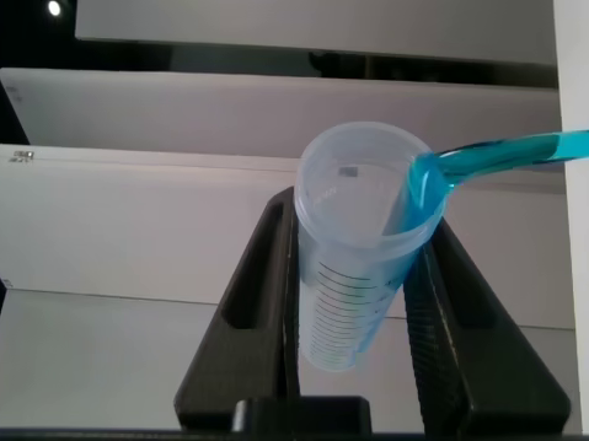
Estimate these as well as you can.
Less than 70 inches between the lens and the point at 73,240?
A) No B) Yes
B
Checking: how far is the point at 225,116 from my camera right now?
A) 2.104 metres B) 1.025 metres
B
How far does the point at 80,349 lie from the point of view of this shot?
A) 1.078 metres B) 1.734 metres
A
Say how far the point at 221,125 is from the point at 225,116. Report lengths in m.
0.030 metres
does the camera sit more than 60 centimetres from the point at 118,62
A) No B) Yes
B
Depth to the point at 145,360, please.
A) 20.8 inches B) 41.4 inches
B
